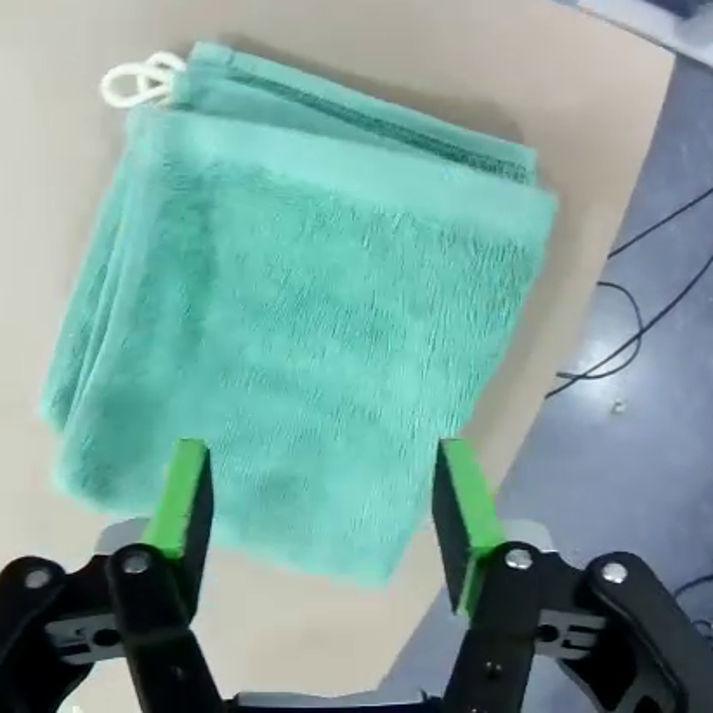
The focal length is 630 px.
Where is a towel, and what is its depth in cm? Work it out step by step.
Position in the image: (306, 314)
Endpoints: (222, 543), (365, 93)
Size in the image = √((365 − 222)² + (543 − 93)²) = 472 px
True size ≈ 20.3 cm
Depth = focal length × true size ÷ size in the image = 630 × 20.3 ÷ 472 = 27.1 cm
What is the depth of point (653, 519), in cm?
116.2
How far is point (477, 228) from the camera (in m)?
0.220
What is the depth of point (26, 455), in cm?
37.6
